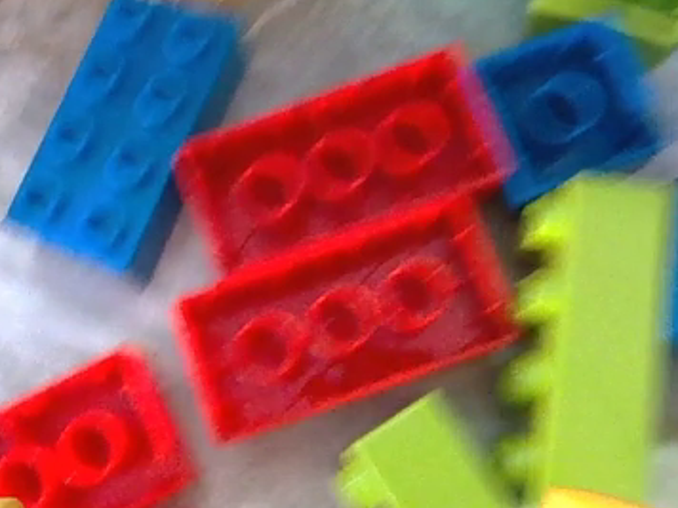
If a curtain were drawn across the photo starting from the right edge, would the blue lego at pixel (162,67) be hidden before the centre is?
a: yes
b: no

b

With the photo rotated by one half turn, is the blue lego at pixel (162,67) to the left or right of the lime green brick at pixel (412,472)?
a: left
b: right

b

